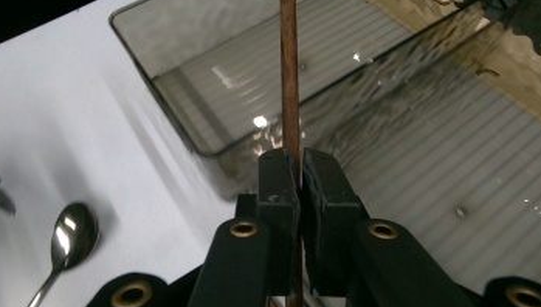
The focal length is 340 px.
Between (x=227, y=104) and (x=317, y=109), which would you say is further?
(x=227, y=104)

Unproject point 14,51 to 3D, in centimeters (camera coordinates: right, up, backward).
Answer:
(-27.0, 10.7, -34.4)

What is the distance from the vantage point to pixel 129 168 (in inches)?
10.70

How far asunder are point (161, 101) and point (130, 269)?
0.391ft

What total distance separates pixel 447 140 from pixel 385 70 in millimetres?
88

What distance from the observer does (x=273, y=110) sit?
291mm

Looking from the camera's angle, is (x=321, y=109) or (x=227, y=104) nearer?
(x=321, y=109)

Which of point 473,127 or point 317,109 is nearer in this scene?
point 317,109

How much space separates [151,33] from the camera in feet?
0.919

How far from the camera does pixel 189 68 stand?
318 mm

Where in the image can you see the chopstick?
(289, 65)

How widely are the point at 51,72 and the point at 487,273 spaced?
1.332 ft

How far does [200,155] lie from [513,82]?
26.9cm

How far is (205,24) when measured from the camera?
306 mm

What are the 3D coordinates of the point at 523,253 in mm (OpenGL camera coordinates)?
(166, -66, -225)

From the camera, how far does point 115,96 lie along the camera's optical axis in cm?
30.9

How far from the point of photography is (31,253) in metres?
0.241

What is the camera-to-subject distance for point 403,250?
0.063 meters
